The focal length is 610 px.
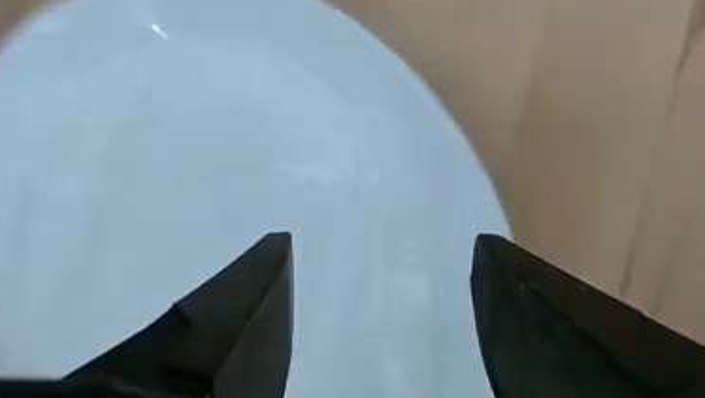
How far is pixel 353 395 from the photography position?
22.2cm

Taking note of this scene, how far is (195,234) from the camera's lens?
238 millimetres

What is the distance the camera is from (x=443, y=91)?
0.221 m

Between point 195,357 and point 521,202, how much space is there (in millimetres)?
171

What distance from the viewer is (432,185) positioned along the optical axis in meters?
0.210

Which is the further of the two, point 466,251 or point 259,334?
point 466,251

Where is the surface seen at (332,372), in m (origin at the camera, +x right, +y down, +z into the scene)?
(-0.008, 0.062, 0.224)

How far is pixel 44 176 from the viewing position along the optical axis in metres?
0.250

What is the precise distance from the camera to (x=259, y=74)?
224 mm

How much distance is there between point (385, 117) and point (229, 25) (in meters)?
0.069

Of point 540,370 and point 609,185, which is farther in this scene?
point 609,185

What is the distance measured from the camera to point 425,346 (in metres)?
0.216

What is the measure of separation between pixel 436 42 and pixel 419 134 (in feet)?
0.124

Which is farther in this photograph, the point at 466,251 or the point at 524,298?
the point at 466,251

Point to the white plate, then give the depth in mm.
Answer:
(193,193), 237 mm

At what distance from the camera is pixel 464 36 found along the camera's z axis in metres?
0.219

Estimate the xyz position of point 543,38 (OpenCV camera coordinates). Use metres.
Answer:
(0.066, -0.056, 0.213)

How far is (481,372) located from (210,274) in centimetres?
10.6
